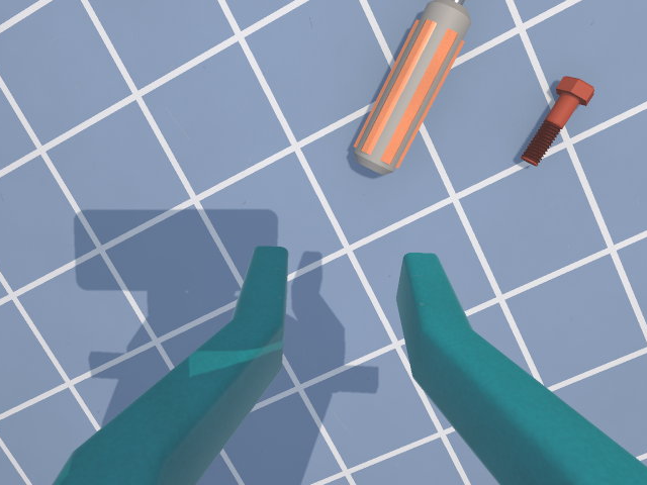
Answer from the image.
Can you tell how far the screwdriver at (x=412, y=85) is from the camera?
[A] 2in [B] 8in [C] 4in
B
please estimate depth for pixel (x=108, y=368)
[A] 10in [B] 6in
A
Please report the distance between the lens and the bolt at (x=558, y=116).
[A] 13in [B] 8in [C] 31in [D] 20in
B
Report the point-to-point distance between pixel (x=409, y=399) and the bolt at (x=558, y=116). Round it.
6in
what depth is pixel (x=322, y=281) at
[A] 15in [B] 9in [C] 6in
B
